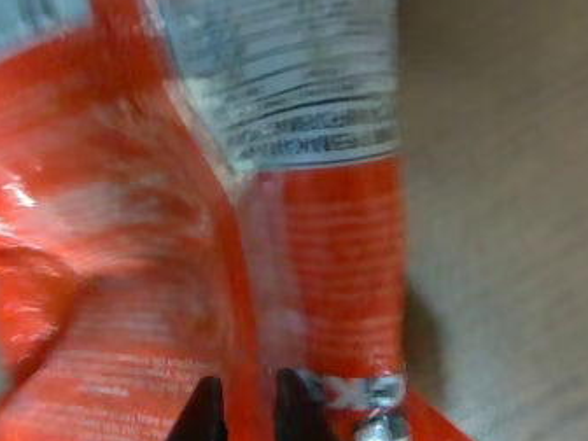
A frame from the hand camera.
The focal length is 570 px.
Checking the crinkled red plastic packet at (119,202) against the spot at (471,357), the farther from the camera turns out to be the spot at (471,357).
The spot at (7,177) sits 11.9 centimeters from the camera.
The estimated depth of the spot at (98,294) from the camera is 12.8 centimeters.
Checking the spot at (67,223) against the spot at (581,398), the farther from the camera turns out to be the spot at (581,398).
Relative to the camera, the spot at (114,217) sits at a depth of 12.3 centimeters.
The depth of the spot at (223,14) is 10.5 centimeters.
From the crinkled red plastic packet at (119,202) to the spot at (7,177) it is 2.5 centimeters.
